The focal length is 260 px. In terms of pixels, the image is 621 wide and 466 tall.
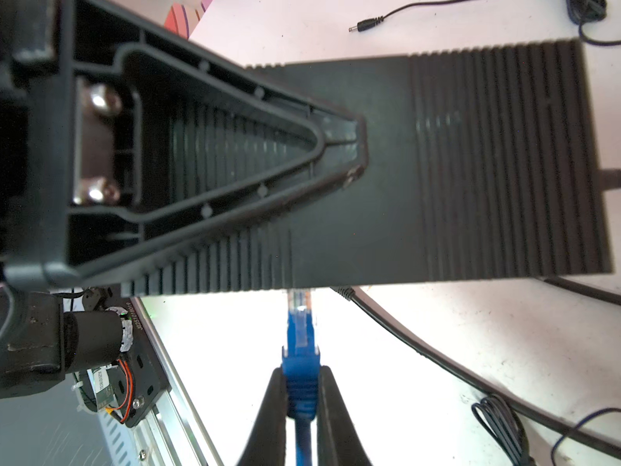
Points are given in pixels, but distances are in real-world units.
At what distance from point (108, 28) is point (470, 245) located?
110mm

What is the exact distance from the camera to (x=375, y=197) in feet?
0.25

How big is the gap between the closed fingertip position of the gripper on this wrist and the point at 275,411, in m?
0.02

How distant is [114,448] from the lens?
0.30 metres

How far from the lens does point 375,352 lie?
0.22 m

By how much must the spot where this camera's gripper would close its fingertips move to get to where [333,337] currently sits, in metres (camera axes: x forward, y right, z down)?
(0.138, 0.025, 0.037)

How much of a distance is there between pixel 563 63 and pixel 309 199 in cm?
8.3

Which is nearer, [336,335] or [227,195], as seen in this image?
[227,195]

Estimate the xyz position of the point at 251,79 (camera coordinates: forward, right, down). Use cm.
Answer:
(7.0, -1.6, -3.9)

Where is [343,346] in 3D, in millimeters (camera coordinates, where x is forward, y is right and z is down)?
(228, 28, 93)

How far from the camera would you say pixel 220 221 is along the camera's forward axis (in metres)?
0.06

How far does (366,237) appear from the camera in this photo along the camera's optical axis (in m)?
0.08

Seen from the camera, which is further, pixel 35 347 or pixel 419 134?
pixel 35 347

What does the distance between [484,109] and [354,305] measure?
0.18 m

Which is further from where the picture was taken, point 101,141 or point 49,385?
point 49,385

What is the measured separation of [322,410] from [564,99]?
10.9cm

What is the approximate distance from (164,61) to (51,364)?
30.4 cm

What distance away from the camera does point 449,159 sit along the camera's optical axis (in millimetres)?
78

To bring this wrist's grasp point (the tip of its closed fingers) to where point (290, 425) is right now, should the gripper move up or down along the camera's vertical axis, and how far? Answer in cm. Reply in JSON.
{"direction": "down", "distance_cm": 9.9}

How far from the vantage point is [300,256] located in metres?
0.08

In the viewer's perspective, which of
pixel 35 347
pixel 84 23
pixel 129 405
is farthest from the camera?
pixel 129 405

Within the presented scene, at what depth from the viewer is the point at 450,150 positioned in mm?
78

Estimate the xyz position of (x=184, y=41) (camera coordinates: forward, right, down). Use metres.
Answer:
(0.065, -0.032, -0.046)

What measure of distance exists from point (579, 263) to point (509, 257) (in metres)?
0.02

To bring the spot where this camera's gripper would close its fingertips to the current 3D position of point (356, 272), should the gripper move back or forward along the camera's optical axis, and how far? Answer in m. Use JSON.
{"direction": "back", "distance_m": 0.018}

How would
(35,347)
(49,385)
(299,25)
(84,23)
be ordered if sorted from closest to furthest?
(84,23)
(35,347)
(49,385)
(299,25)

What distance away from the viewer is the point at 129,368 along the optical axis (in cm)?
30.3
